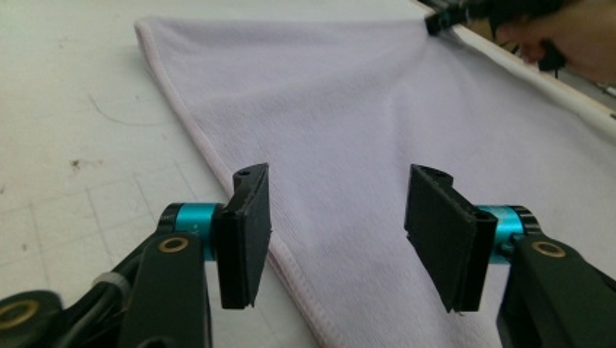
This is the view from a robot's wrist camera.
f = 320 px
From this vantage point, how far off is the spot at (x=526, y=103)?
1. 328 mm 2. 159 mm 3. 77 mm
1. 328 mm

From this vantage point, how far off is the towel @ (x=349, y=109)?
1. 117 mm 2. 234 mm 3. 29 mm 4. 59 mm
2. 234 mm

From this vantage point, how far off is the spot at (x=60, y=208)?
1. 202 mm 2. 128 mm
2. 128 mm

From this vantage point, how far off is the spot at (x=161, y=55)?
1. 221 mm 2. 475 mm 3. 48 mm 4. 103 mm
1. 221 mm

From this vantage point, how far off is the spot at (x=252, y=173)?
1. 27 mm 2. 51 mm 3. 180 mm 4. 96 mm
4. 96 mm

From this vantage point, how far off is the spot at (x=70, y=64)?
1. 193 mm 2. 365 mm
1. 193 mm

